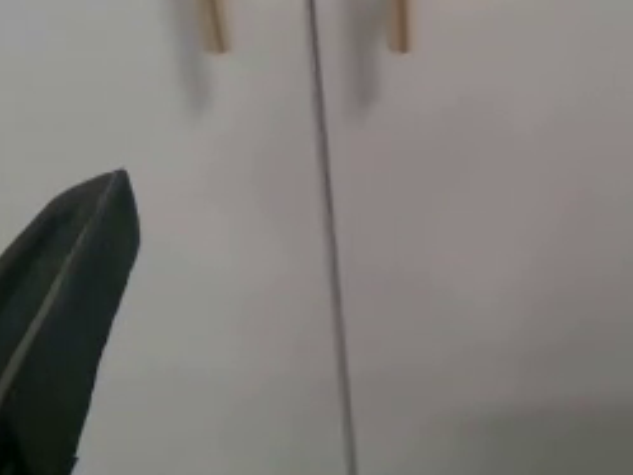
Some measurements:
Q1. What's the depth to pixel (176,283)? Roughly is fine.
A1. about 51 cm

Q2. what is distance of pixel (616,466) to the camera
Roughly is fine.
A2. about 62 cm

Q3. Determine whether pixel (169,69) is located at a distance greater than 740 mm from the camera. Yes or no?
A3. no

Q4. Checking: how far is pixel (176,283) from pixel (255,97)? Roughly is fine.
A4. about 15 cm

